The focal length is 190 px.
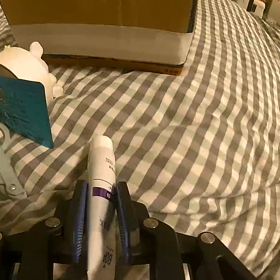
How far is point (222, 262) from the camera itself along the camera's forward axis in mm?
58

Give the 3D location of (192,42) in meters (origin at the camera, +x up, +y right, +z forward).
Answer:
(0.142, 0.085, 0.251)

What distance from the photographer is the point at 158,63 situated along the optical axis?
19.8cm

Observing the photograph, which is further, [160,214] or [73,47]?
[73,47]

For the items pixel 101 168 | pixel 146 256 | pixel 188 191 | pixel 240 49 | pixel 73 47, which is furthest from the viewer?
pixel 240 49

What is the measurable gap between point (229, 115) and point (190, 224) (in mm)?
121

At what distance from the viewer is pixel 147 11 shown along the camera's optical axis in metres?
0.14

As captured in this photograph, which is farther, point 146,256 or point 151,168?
point 151,168

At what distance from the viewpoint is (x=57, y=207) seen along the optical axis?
0.08 metres

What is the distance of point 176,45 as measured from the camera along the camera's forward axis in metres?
0.17

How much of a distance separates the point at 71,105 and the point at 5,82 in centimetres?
6.7

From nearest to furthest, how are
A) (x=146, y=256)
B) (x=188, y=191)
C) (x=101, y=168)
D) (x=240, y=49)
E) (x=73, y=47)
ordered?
1. (x=146, y=256)
2. (x=101, y=168)
3. (x=188, y=191)
4. (x=73, y=47)
5. (x=240, y=49)

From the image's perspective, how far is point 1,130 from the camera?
0.16m

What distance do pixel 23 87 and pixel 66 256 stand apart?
0.397 feet

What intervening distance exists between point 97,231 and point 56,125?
0.12 meters

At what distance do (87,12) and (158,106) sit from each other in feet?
0.38

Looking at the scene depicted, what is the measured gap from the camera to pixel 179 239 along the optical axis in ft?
0.24

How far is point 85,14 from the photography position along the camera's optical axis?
0.488 ft

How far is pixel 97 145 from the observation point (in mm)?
126

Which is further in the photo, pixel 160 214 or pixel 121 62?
pixel 121 62

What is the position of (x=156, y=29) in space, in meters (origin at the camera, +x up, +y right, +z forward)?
(0.105, 0.020, 0.159)

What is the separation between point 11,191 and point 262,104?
295 millimetres

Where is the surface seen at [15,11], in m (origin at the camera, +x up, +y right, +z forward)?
(0.147, -0.130, 0.142)
